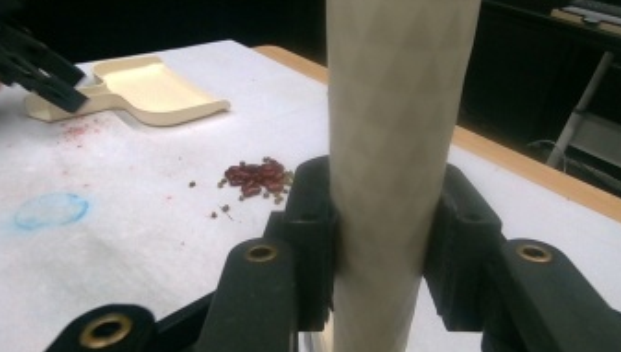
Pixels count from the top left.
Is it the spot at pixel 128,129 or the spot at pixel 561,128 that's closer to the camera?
The spot at pixel 128,129.
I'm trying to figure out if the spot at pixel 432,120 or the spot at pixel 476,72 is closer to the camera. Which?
The spot at pixel 432,120.
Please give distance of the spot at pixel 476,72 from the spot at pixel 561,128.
Roughly 20.1 inches.
